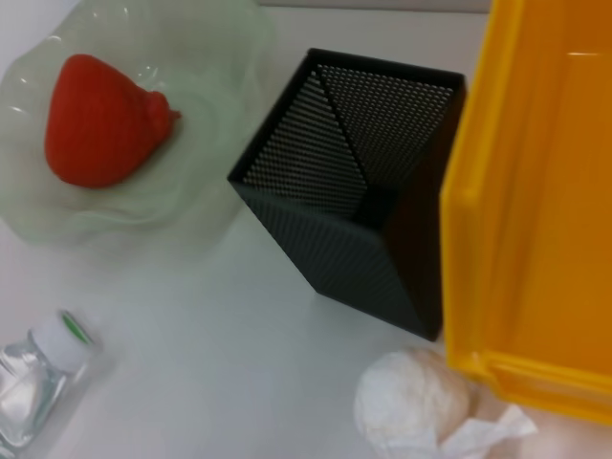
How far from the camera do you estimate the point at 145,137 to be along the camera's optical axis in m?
0.380

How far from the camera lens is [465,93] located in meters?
0.215

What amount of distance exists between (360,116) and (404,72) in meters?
0.042

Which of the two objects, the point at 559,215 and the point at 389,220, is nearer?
the point at 389,220

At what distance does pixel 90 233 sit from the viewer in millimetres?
393

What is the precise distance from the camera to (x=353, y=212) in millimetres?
321

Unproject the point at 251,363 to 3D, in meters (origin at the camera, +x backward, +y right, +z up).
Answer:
(-0.304, -0.032, -0.070)

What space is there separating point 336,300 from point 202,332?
0.079 m

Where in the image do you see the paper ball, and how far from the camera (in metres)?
[413, 406], 0.222 metres

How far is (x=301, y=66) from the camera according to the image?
0.243 m

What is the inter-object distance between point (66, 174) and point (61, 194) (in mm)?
23

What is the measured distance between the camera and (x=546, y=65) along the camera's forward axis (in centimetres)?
26.9

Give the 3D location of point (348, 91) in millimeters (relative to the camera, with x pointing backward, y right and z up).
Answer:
(-253, 16, 61)

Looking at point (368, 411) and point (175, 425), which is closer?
point (368, 411)

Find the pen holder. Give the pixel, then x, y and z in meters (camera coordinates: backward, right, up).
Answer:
(354, 191), at (-0.314, 0.023, 0.021)

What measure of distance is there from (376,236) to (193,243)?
18.9cm

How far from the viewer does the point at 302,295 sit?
315 millimetres

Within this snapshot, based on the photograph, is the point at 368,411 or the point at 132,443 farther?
the point at 132,443

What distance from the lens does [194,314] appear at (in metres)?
0.332
